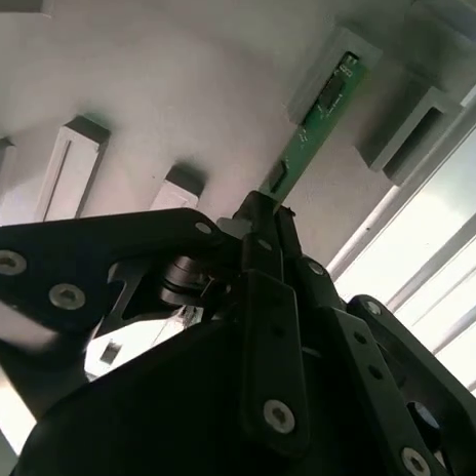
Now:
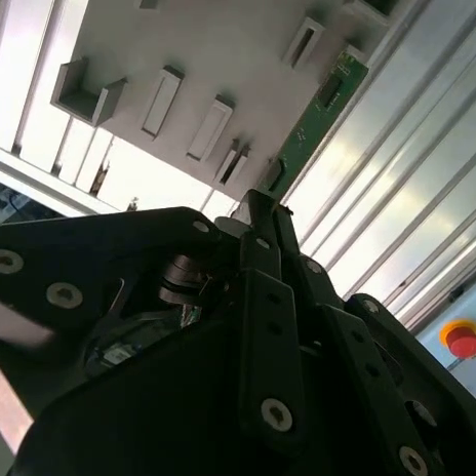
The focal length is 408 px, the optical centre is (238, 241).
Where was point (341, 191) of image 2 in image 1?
hidden
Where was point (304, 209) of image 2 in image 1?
hidden
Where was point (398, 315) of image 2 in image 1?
hidden
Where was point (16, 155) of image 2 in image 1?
out of view
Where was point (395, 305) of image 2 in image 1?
hidden
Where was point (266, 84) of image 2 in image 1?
[258, 149]
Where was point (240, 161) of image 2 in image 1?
hidden
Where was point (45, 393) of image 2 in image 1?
on the gripper
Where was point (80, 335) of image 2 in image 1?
on the gripper
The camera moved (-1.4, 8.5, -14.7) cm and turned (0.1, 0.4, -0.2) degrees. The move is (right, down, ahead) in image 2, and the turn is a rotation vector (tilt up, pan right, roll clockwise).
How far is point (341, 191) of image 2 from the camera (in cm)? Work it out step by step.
Same point in image 1: hidden, so can't triangulate
Depth by eye: about 37.4 cm
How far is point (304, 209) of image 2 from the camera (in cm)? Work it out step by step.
Same point in image 1: hidden, so can't triangulate
Depth by eye: about 38.7 cm
